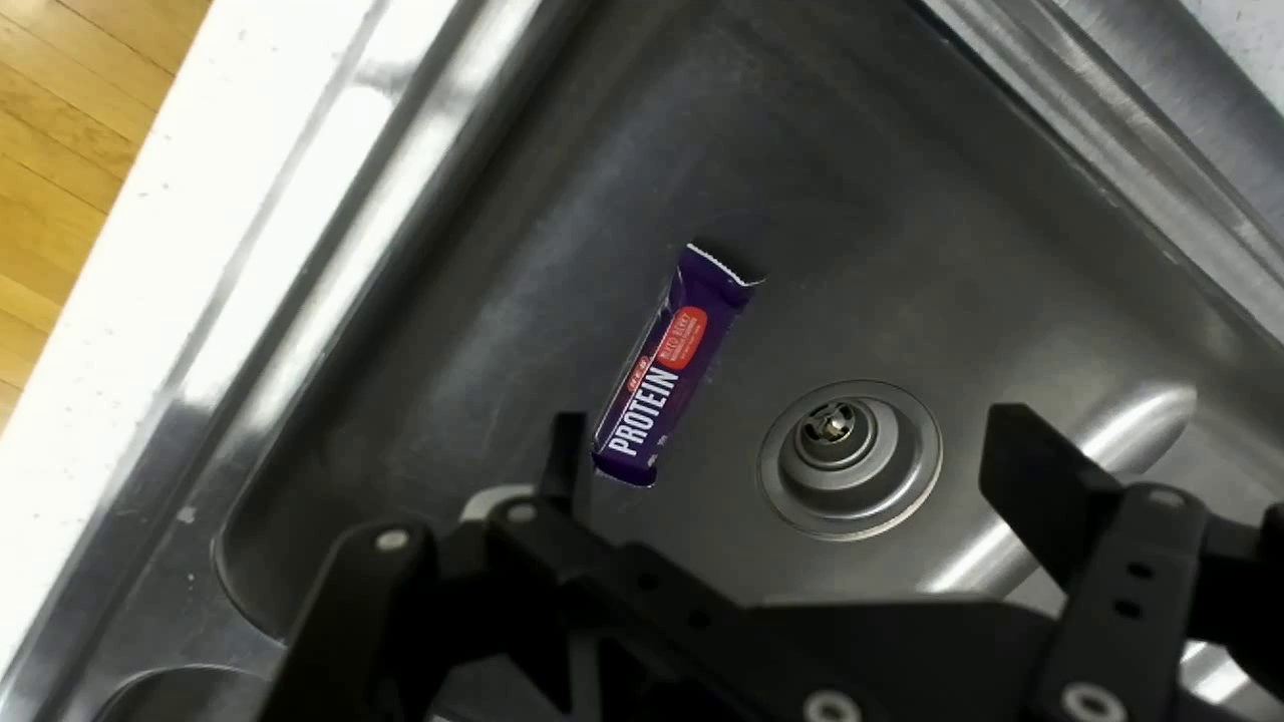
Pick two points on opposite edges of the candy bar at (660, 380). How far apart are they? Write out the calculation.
Actual span ≈ 14.2 cm
Edge pixels: (610, 476), (723, 262)
Span in the image = sqrt((723 - 610)^2 + (476 - 262)^2) = 242 px
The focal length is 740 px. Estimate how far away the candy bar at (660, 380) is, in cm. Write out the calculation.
Distance = focal length * actual span / span in the image = 740 * 14.2 / 242 = 43.4 cm
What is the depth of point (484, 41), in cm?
22.2
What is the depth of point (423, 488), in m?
0.412
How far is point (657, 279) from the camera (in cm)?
39.2
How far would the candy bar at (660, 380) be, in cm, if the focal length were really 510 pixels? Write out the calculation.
Distance = focal length * actual span / span in the image = 510 * 14.2 / 242 = 29.9 cm
